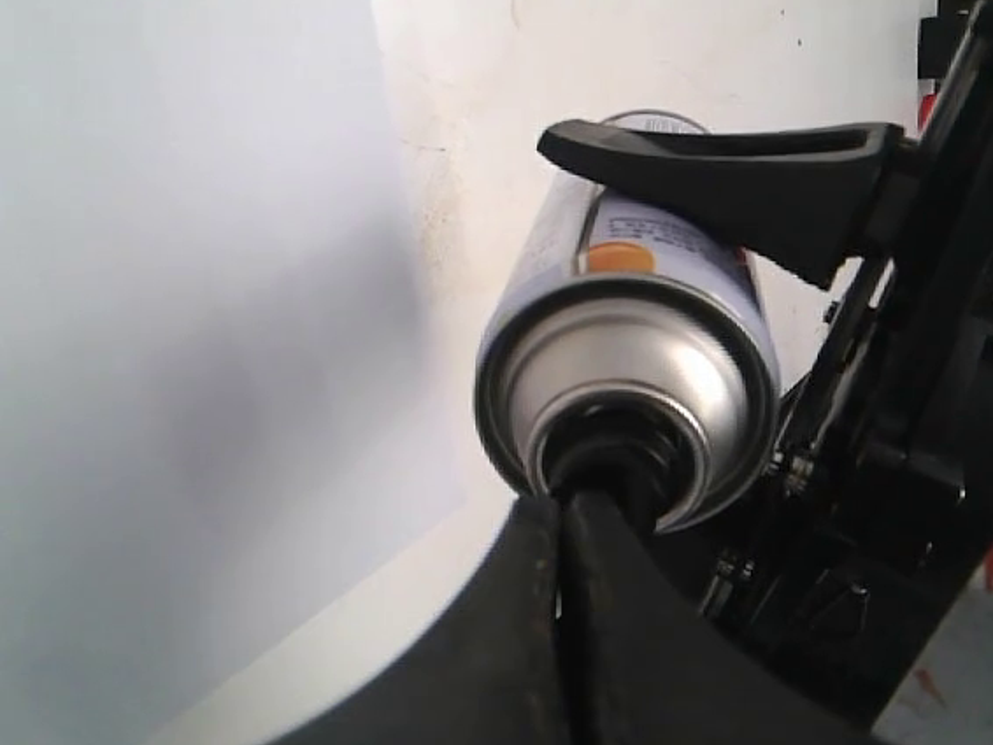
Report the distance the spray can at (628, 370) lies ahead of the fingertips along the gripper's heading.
Around 4.5 cm to go.
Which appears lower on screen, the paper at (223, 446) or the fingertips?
In the picture, the fingertips appear lower than the paper at (223, 446).
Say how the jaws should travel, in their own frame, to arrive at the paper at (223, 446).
Shift 9.8 cm left, 3.9 cm down and 12.6 cm forward.
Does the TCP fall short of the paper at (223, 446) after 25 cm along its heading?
no
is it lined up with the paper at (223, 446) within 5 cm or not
no
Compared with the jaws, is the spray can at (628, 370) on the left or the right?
My answer: right.
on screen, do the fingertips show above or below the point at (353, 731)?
The fingertips appear above the point at (353, 731) in the frame.
